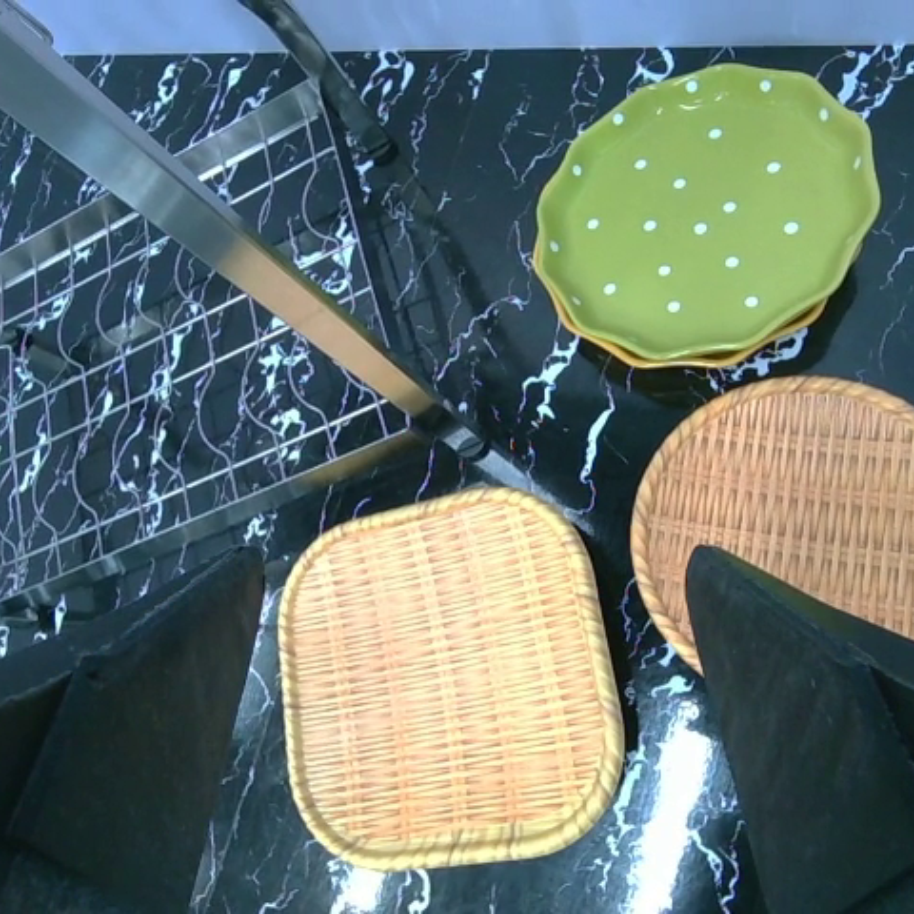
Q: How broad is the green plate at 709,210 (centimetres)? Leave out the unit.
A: 19.1
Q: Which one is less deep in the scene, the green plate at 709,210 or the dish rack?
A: green plate
